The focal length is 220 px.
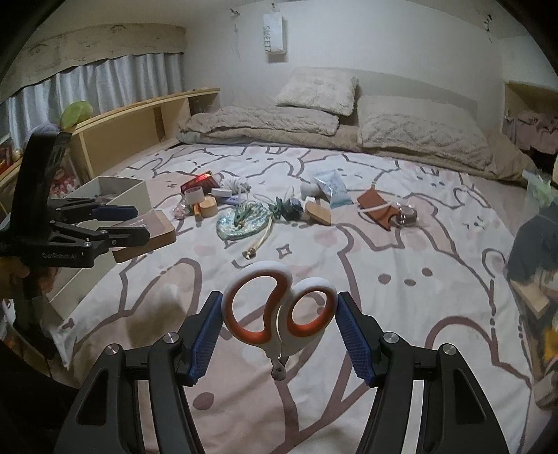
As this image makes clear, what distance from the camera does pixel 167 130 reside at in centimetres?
114.0

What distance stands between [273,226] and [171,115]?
3.960ft

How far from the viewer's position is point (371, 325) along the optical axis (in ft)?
0.28

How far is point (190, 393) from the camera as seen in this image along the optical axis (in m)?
0.16

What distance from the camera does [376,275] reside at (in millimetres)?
290

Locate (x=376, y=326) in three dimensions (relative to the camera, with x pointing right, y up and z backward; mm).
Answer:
(43, -38, -85)

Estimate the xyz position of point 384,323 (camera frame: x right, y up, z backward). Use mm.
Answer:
(124, -99, -223)

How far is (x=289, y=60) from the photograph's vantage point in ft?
3.19

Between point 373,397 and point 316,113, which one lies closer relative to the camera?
point 373,397

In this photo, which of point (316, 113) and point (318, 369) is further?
point (316, 113)

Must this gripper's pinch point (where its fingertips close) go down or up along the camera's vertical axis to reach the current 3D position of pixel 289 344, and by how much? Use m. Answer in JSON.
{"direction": "down", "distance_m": 0.026}

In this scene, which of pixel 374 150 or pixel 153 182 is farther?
pixel 374 150

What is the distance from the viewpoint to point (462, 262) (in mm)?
283

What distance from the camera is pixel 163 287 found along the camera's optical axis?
287 millimetres

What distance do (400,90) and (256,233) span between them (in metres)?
1.22

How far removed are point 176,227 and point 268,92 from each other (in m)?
1.18

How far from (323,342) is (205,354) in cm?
16.8

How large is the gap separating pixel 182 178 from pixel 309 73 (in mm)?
862

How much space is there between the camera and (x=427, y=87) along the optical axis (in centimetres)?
78.5

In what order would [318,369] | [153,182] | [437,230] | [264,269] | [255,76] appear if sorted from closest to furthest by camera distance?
[264,269] → [318,369] → [437,230] → [153,182] → [255,76]

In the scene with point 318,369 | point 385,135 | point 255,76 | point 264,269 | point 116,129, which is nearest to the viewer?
point 264,269

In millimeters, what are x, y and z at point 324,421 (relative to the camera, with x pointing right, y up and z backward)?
(40, -164, -142)

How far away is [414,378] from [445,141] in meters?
0.99

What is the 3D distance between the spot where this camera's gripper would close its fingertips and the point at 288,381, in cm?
11.4

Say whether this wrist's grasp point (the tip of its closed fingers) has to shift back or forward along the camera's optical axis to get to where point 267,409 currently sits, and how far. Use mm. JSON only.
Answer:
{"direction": "forward", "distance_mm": 25}

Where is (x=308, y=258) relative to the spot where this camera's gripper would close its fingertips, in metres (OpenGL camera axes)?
(0.040, 0.009, -0.200)

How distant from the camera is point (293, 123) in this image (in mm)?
860
